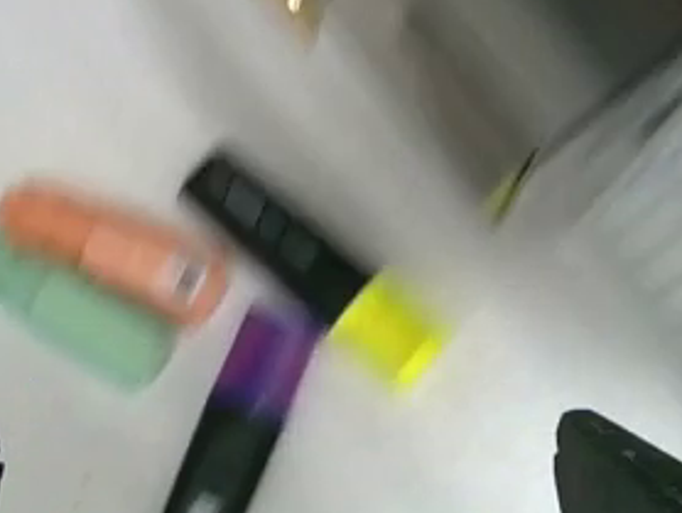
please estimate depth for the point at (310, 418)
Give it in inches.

12.9 inches

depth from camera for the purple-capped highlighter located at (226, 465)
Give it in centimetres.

31.0 centimetres

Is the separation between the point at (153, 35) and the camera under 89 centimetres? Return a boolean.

true

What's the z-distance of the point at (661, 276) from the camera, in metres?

0.332 metres

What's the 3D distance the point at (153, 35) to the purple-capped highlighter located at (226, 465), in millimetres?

159 millimetres

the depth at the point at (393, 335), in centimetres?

31.5 centimetres

